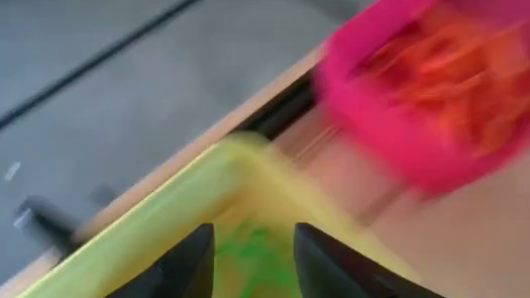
Prompt: Estimate how much forward motion is left before the fingertips draw level with the yellow basket at (x=238, y=186).
Response: Around 11.0 cm.

Prompt: Is the pink basket at (x=438, y=165) right of the gripper or left of it?
Response: Right.

Prompt: how far sideways is the yellow basket at (x=238, y=186) from the tool tip
Response: Left: 0.3 cm.

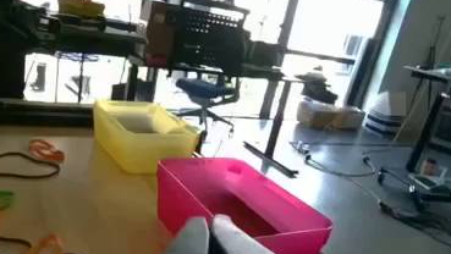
Prompt: Estimate how much forward motion is left before the fingertips draw level with the pink basket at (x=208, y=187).
Response: Around 38.7 cm.

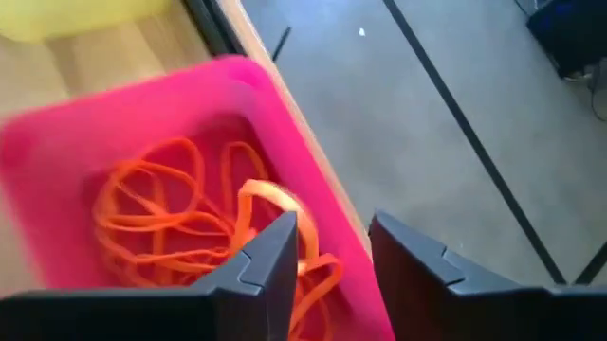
Prompt: Estimate how much forward motion is left before the fingertips draw level with the yellow basket at (x=34, y=19).
Response: Around 9.8 cm.

